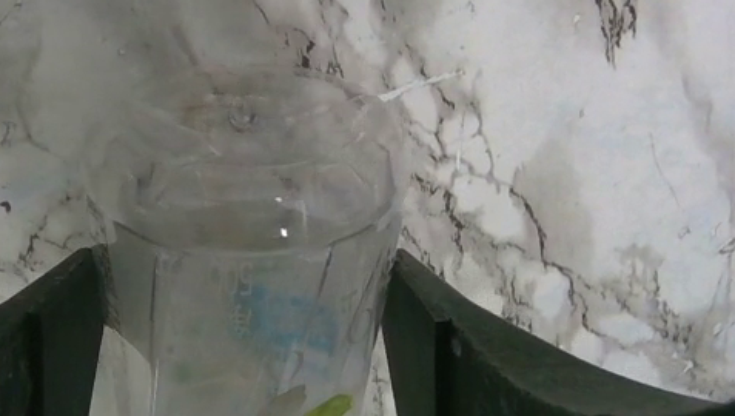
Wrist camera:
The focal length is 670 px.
Can you tell how far the spot at (555, 282) is from the camera? A rough figure will do. -> 239 mm.
When you look at this photo, can you tell me which of the two, the spot at (724, 88) or the spot at (87, 193), is positioned farther away from the camera that took it? -> The spot at (724, 88).
the spot at (724, 308) further from lens than the spot at (107, 50) -> Yes.
For this photo, is the spot at (352, 54) or the spot at (296, 281) closer to the camera? -> The spot at (296, 281).
what's the real distance the spot at (296, 281) to the spot at (724, 88)
A rough figure will do. -> 164 mm.
In the actual world, the spot at (352, 54) is how far from the spot at (724, 308)? A rough figure will do. -> 196 mm.
I'm wondering how far the spot at (107, 50) is from the spot at (555, 282). A rough figure will do. -> 166 mm.
